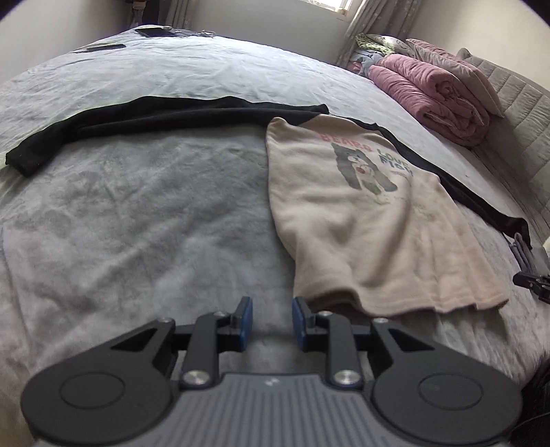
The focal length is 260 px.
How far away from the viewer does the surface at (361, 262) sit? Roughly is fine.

23cm.

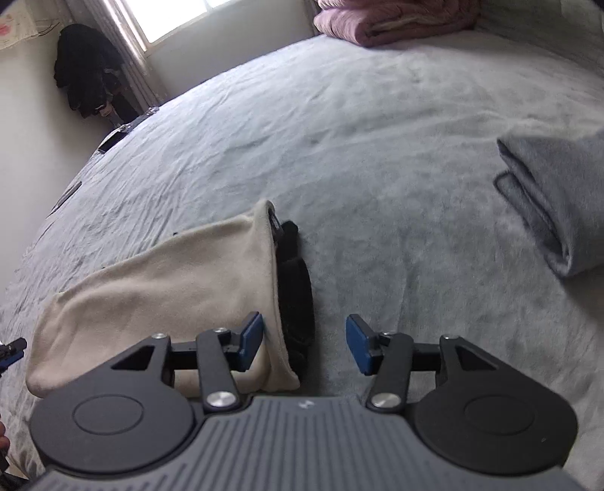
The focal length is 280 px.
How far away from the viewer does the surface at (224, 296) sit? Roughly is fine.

21cm.

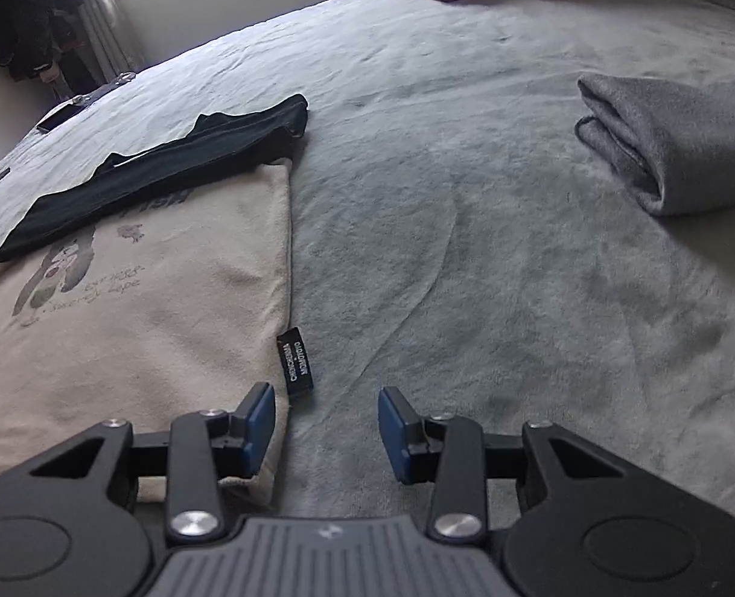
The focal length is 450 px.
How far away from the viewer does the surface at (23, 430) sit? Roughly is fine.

21cm.

